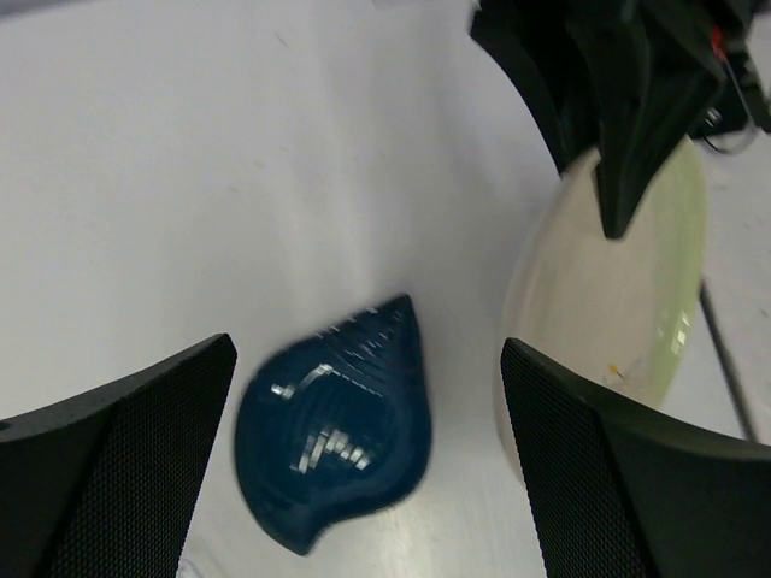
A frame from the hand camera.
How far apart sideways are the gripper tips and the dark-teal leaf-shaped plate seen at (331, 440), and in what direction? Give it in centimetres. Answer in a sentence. The lateral offset of the dark-teal leaf-shaped plate seen at (331, 440) from the gripper fingertips is 3.6 centimetres to the left.
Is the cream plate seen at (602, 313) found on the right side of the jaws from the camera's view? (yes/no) Yes
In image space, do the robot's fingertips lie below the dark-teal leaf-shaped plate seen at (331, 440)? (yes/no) No.
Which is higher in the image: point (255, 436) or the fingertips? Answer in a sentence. The fingertips are higher in the image.
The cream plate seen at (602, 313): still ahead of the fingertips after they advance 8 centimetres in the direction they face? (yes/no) No
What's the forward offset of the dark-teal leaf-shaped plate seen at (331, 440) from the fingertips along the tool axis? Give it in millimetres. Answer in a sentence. The fingertips would come level with the dark-teal leaf-shaped plate seen at (331, 440) after a forward move of 65 millimetres.
